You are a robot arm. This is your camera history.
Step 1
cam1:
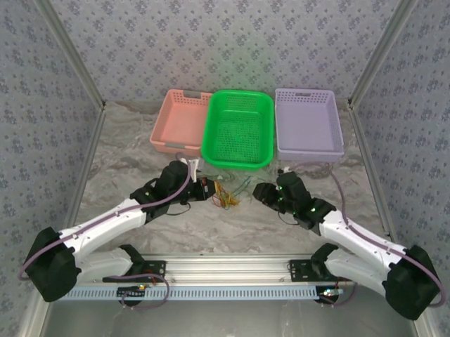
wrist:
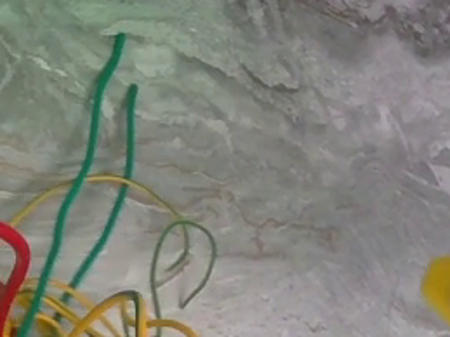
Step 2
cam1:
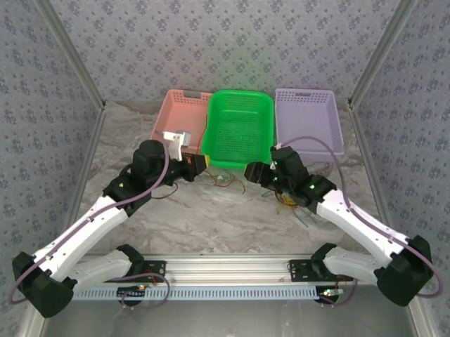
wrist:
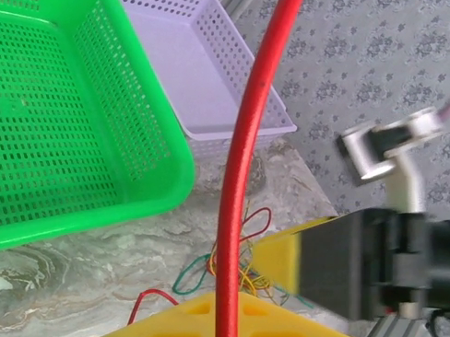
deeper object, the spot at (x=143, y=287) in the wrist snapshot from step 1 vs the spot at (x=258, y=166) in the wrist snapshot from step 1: The spot at (x=258, y=166) in the wrist snapshot from step 1
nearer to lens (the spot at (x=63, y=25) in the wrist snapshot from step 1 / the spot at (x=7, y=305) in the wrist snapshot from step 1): The spot at (x=7, y=305) in the wrist snapshot from step 1
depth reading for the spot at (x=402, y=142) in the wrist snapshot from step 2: 24 centimeters
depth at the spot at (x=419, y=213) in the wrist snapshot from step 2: 20 centimeters
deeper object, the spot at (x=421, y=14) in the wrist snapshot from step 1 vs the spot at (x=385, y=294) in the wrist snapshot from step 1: The spot at (x=421, y=14) in the wrist snapshot from step 1
